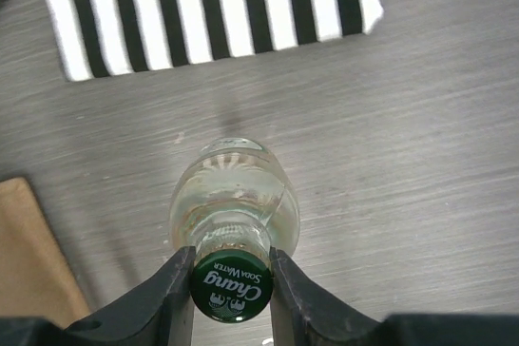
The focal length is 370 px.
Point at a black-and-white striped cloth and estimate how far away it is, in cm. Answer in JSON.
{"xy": [119, 25], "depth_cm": 33.3}
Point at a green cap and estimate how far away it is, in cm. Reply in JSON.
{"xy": [230, 286], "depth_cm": 12.0}
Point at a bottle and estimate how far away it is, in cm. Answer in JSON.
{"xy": [235, 209], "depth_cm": 14.9}
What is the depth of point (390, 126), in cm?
35.0
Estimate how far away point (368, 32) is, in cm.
32.8
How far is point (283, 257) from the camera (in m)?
0.129
